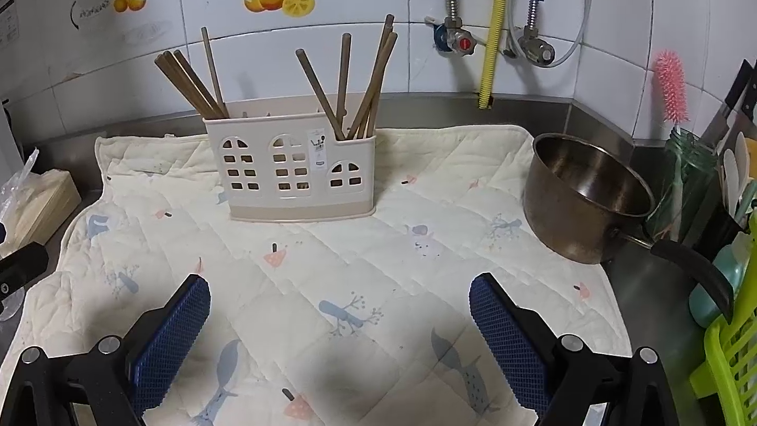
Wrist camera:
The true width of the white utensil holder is 7.3 inches.
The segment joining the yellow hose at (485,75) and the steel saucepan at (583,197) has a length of 10.2 inches.
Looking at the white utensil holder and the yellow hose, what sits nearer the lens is the white utensil holder.
